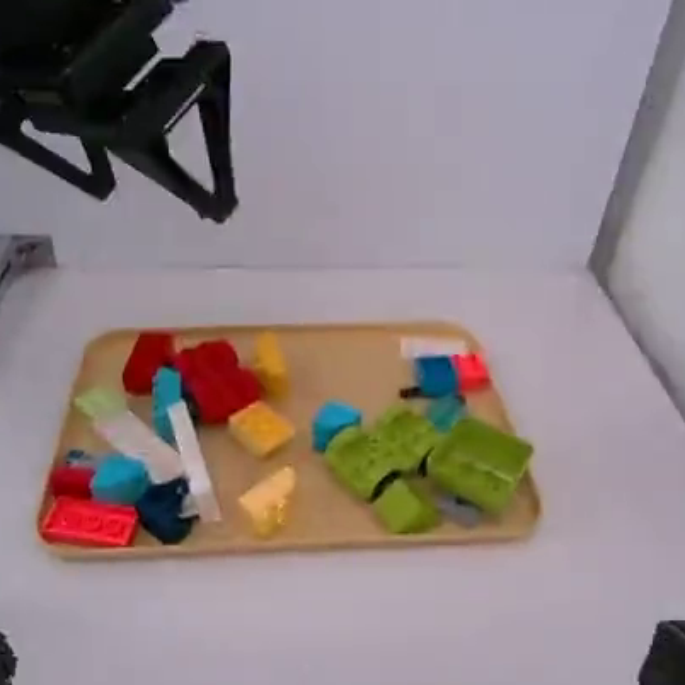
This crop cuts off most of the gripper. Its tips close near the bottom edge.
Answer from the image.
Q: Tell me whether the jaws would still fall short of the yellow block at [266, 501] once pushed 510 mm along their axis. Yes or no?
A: No.
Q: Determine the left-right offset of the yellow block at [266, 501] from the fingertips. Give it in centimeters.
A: 4.6 left
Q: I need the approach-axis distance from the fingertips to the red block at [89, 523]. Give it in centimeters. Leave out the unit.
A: 33.0
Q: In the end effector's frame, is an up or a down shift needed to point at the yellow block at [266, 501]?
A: down
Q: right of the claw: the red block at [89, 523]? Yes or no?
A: No.
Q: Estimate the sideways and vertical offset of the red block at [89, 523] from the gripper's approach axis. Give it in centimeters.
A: 17.5 left and 20.8 down
